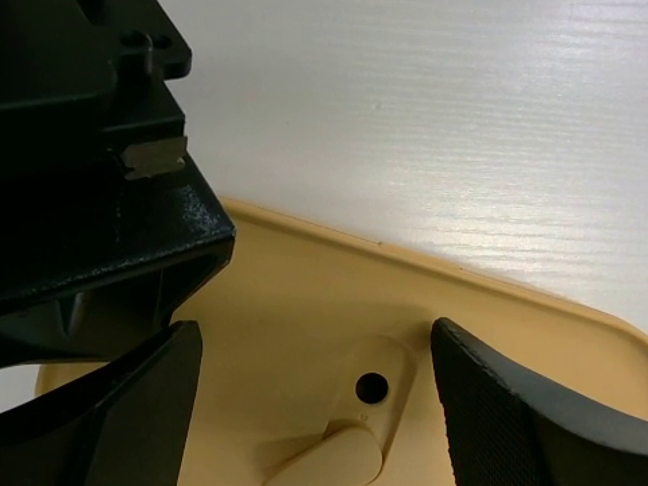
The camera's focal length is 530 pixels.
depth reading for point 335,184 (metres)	0.19
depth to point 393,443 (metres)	0.19
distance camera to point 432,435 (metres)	0.19
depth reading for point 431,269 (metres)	0.19
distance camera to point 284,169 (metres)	0.19
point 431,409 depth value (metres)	0.19
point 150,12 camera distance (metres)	0.08
